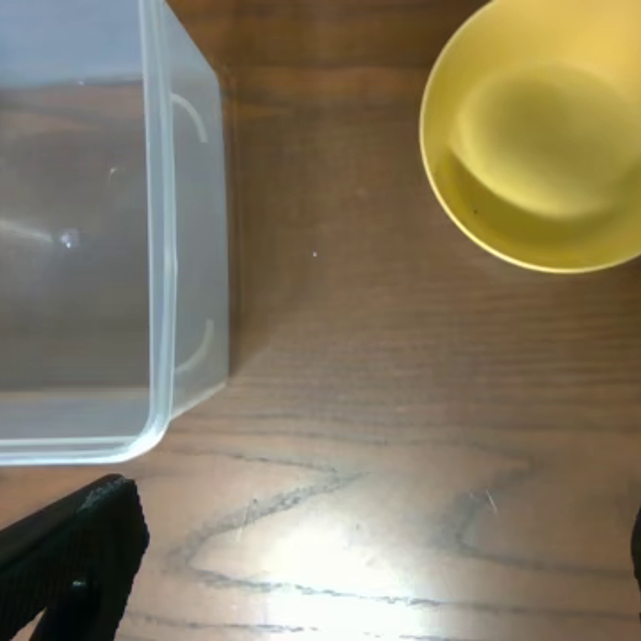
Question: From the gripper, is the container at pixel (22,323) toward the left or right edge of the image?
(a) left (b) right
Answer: a

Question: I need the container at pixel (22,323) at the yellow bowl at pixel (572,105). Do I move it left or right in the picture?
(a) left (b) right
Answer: b

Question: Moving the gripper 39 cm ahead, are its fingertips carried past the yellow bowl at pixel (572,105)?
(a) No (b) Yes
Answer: b

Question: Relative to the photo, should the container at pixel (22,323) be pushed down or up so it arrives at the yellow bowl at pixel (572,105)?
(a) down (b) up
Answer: b

